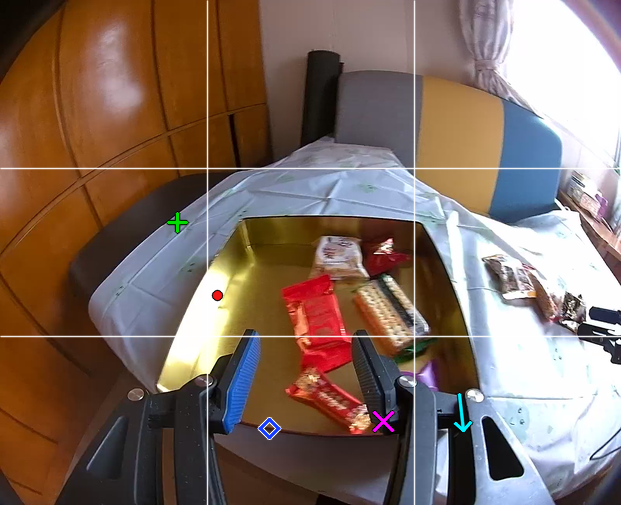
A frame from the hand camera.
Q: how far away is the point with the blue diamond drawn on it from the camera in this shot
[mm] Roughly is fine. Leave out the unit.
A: 139
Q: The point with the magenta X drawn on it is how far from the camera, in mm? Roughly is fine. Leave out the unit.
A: 62
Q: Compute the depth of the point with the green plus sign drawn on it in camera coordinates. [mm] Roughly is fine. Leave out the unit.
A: 472
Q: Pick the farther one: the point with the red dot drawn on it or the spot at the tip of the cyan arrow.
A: point with the red dot drawn on it
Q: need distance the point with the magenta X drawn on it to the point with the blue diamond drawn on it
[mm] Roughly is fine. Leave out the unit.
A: 110
